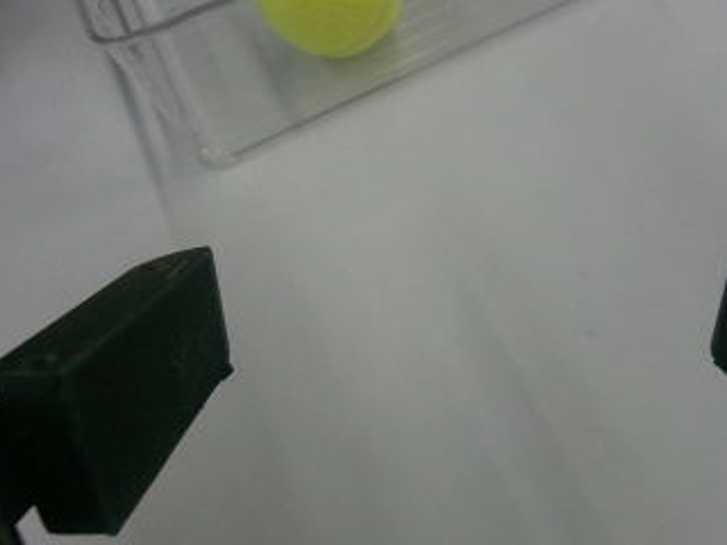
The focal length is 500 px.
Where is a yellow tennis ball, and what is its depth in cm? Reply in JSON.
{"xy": [332, 28], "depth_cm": 22.1}
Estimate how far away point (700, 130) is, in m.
0.226
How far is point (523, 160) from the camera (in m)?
0.225
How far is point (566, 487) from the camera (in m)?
0.177
